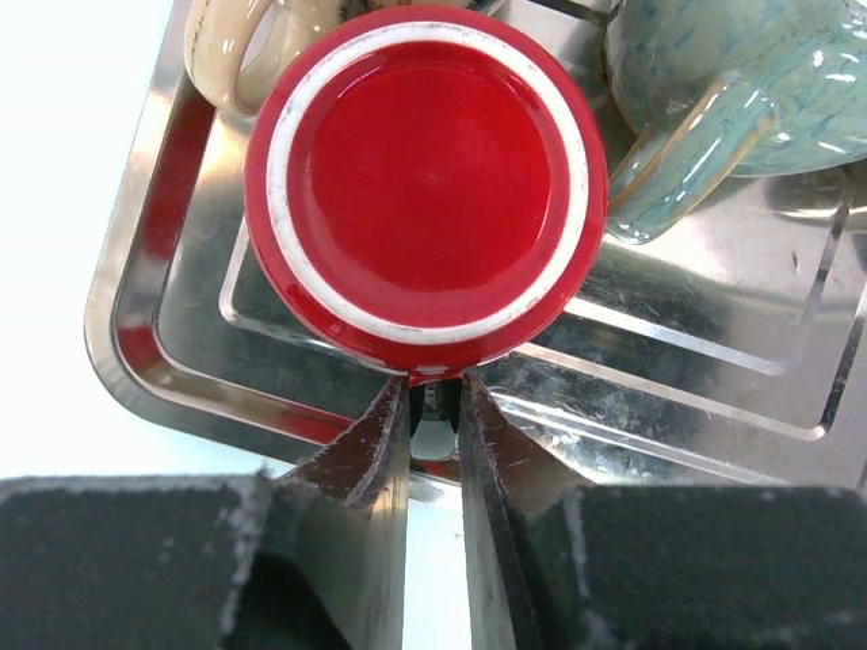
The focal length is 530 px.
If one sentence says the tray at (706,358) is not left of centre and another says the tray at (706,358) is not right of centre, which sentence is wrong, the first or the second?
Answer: the second
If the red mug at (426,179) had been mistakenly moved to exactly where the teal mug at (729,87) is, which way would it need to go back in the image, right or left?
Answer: left
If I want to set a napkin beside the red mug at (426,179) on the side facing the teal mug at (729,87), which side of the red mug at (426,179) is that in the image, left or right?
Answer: right
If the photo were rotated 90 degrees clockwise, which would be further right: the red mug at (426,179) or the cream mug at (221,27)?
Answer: the cream mug
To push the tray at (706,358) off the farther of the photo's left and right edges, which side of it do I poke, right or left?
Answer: right
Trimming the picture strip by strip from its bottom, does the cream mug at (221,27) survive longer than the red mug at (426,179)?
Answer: yes
